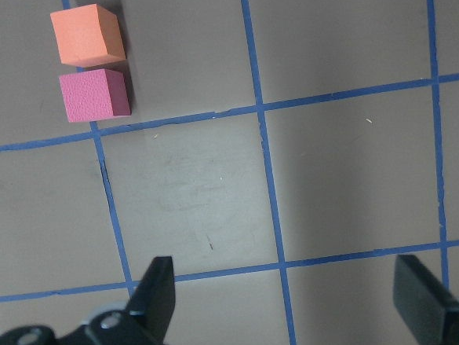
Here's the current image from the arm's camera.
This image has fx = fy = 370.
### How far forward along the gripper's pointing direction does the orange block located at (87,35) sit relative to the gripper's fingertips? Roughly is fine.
322mm

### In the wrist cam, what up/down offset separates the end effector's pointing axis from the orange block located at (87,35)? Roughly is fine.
Up by 141mm

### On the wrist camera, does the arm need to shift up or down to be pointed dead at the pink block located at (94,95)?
Up

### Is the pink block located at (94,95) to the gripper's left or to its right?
Left

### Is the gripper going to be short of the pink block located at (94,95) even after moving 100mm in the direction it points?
Yes

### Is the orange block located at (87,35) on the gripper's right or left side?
Left

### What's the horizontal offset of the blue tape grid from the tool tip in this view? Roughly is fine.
Left by 7mm

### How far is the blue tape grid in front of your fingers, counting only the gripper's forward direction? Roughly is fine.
371mm

